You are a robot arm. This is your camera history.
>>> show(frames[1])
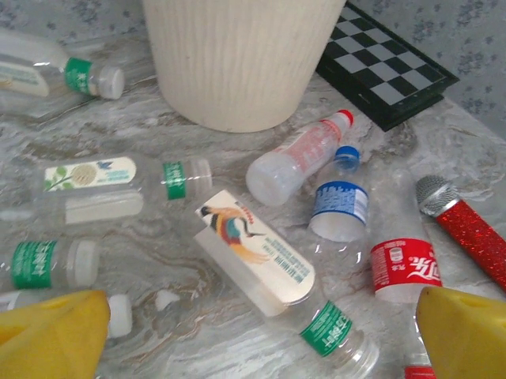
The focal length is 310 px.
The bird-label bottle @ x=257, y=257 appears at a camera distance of ten inches.
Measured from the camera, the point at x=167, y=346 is eleven inches away.
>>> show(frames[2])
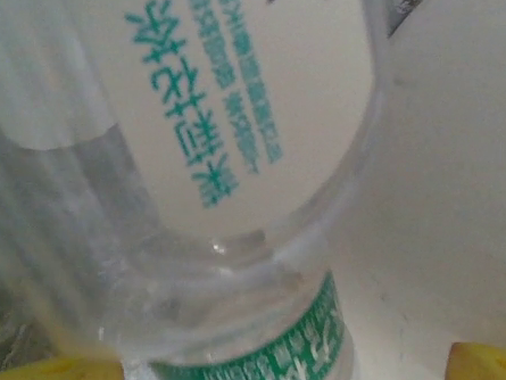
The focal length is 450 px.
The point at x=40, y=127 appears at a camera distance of three inches.
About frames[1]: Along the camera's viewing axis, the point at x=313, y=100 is nineteen inches out.
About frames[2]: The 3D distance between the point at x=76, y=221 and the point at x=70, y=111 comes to one inch.
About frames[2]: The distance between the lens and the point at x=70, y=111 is three inches.
